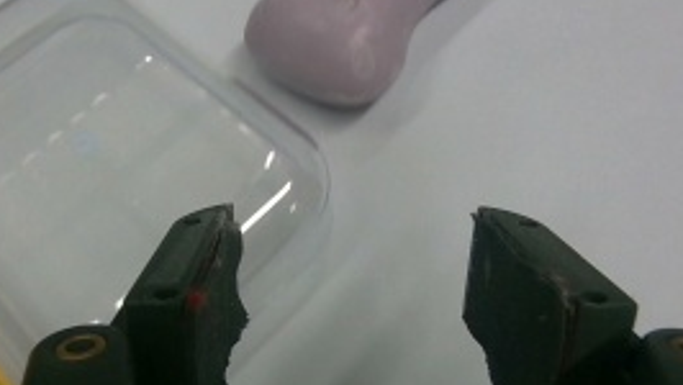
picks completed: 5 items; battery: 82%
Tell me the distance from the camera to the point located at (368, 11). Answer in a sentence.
From the lens, the point located at (368, 11) is about 6.5 inches away.
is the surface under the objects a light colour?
yes, it's white
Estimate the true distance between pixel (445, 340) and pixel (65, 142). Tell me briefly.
Pixel (445, 340) and pixel (65, 142) are 5.3 inches apart.
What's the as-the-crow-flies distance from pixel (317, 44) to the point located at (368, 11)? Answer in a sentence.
The segment joining pixel (317, 44) and the point located at (368, 11) has a length of 0.7 inches.
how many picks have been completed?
5 items
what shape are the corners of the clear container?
rounded
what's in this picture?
an open dark gripper over a white surface, with a clear plastic container on the left and part of a smooth pinkish-purple object at the top.
